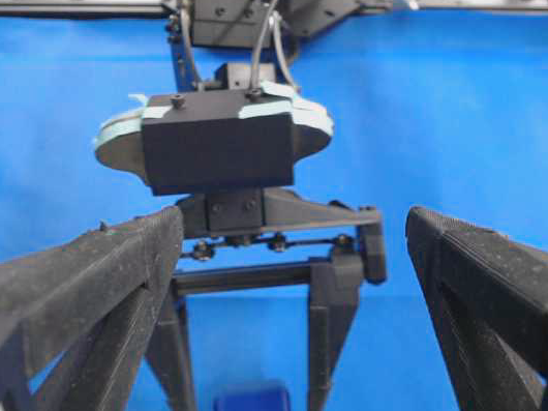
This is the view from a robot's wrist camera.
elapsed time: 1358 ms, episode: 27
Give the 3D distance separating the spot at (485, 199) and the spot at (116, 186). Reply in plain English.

About 28.6cm.

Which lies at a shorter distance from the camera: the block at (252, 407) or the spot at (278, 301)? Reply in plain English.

The block at (252, 407) is in front.

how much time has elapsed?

1358 ms

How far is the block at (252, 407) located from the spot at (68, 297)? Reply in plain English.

Approximately 26.9cm.

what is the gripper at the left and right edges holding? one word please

nothing

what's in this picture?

a wrist camera view of a blue surface with dark gripper fingers at the sides, a black mechanical arm with cables in the middle, and a small blue block at the bottom edge.

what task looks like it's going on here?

a robot arm seems to be reaching for or handling a small object over the work surface.

